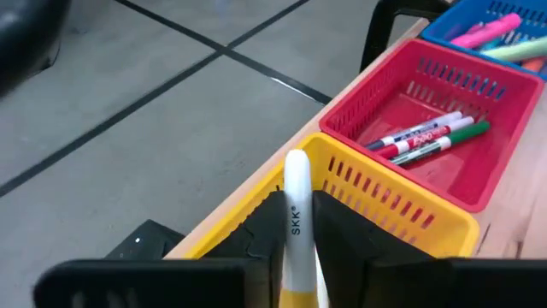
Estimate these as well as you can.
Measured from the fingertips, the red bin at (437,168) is eighteen centimetres away.
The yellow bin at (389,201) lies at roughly eighteen centimetres from the camera.
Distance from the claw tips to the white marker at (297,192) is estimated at one centimetre.
